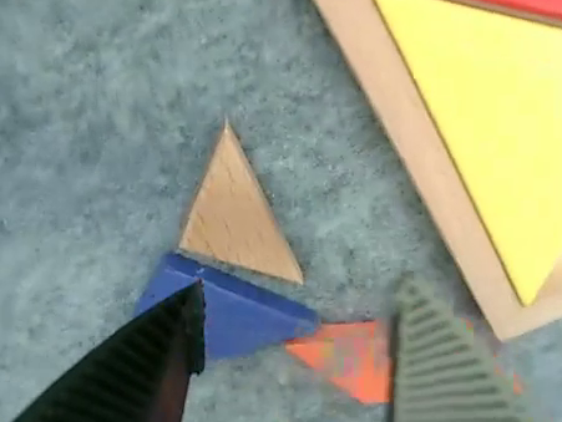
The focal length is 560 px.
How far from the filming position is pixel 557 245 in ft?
0.487

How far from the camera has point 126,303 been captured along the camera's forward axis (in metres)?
0.153

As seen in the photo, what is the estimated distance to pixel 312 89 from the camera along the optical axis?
0.131 m

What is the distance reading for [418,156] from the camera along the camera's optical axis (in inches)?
5.31

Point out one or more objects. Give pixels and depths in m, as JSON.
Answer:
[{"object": "blue triangle", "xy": [234, 311], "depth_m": 0.149}]

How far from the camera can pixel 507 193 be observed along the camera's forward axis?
0.140 m

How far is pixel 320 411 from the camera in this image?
0.596ft

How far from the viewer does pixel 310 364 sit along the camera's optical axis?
16.1 centimetres

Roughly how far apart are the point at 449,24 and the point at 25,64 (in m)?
0.090

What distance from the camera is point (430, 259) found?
15.9 cm

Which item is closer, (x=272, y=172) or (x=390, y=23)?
(x=390, y=23)

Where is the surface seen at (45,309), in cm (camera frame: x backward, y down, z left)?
(-15.1, 2.7, 6.5)

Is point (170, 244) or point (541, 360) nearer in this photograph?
point (170, 244)

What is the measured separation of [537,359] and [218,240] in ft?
0.354

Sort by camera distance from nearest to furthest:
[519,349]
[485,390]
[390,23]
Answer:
1. [485,390]
2. [390,23]
3. [519,349]

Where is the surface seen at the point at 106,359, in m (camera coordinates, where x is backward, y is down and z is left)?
(-0.097, 0.026, 0.031)

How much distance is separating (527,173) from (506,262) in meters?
0.025
